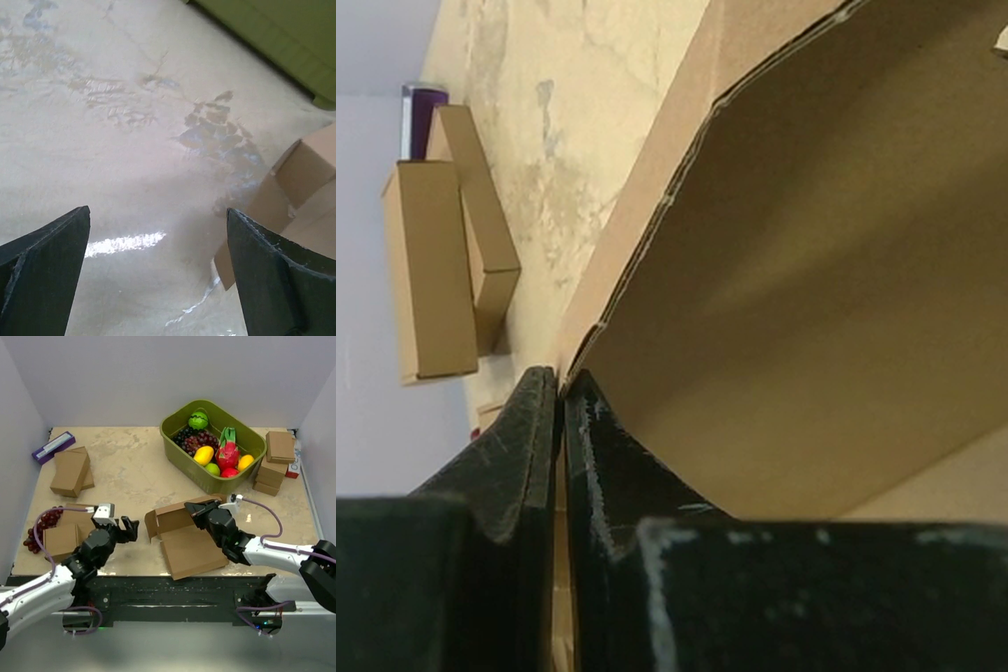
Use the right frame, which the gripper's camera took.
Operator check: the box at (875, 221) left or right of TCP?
Right
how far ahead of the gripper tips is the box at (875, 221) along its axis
Roughly 1.3 cm
